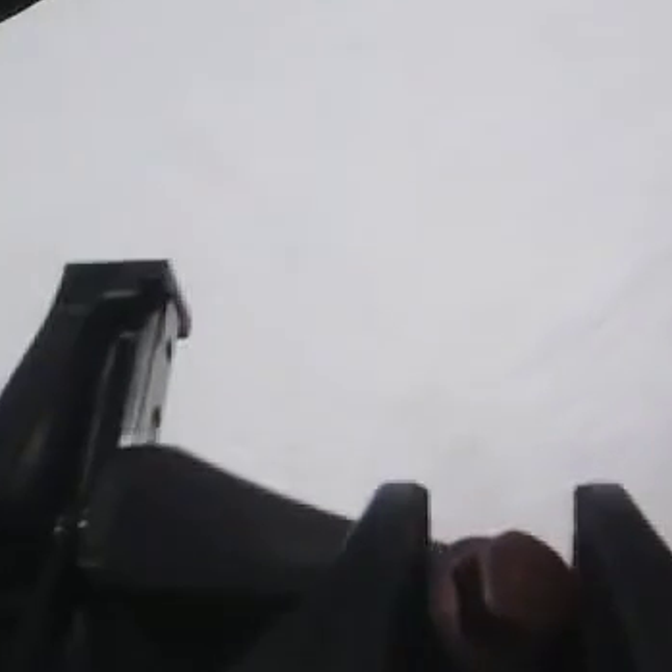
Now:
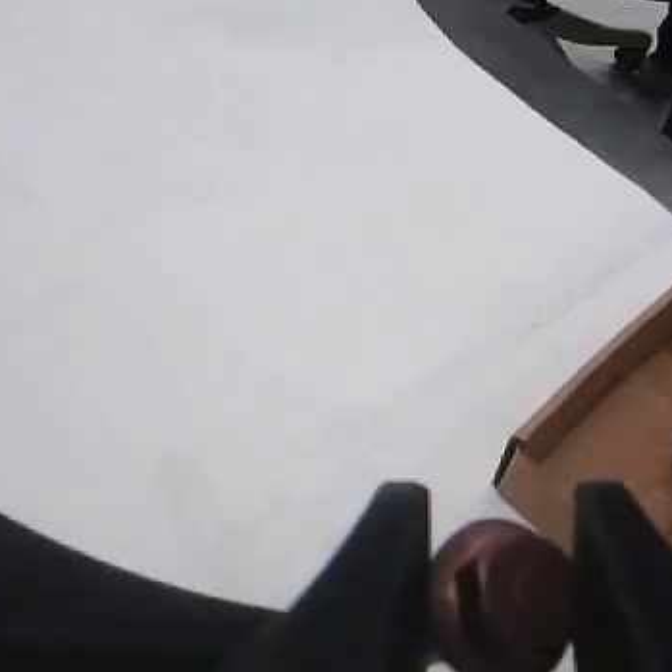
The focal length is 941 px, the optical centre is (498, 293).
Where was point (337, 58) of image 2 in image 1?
out of view
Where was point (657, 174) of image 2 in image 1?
out of view
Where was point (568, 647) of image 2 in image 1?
on the gripper
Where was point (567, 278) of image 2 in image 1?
out of view
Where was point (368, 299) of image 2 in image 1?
[563, 211]
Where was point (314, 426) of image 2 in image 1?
[531, 345]
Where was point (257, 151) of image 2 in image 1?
[430, 86]
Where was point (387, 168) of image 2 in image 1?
[561, 75]
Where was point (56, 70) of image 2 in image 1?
[236, 49]
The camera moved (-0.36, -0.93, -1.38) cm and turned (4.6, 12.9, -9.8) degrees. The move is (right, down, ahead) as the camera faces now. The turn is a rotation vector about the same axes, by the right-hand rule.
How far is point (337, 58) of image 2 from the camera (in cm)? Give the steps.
Same point in image 1: out of view, so can't triangulate
Depth by eye ≈ 59.4 cm
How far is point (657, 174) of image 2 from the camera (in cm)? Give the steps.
Same point in image 1: out of view, so can't triangulate
Depth by eye ≈ 60.1 cm
